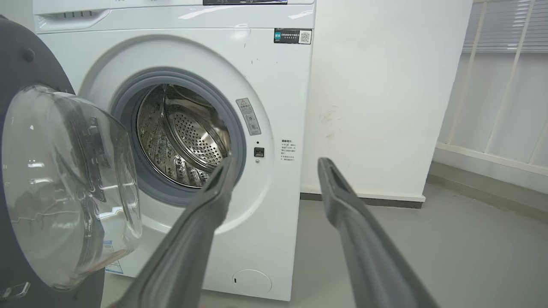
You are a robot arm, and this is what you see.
Prompt: Based on this photo, what's the distance between the spot at pixel (142, 95) and the spot at pixel (251, 60)? (in inches) Number only.
Response: 12.1

Prompt: Which lies at a shorter distance from the camera: the spot at pixel (449, 256) or the spot at pixel (496, 119)?
Response: spot at pixel (449, 256)

Prompt: Nearer to camera: the spot at pixel (251, 60), or the spot at pixel (444, 21)?
Response: spot at pixel (251, 60)

Prompt: What distance separates the spot at pixel (309, 27) from the camera? (in inches) Number only.
Response: 14.3

Prompt: how far apart the spot at pixel (309, 27) and the spot at pixel (449, 256)
(in inches) Number only.
Response: 39.1

Prompt: What's the depth to the spot at pixel (282, 101)? (in inches) Number only.
Response: 16.1

